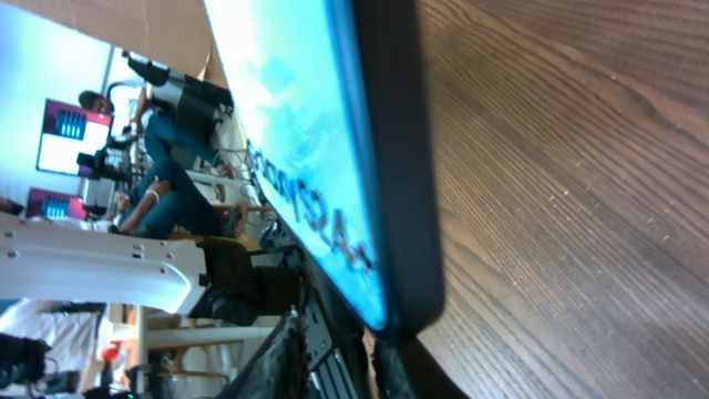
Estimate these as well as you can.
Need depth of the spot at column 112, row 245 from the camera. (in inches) 12.8 in, roughly.
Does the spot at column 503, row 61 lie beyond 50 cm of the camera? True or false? false
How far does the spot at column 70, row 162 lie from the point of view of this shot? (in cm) 222.9 cm or so.
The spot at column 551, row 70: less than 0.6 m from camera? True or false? true
